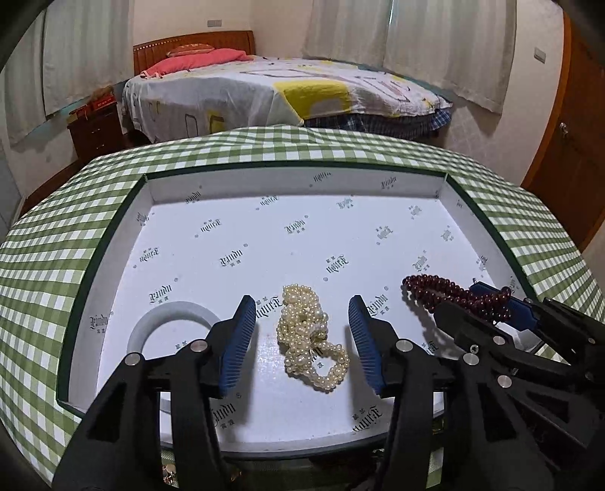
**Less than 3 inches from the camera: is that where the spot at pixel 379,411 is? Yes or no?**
no

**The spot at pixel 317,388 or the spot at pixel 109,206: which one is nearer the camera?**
the spot at pixel 317,388

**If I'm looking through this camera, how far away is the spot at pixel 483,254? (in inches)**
7.0 inches

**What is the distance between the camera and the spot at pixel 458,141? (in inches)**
49.3 inches

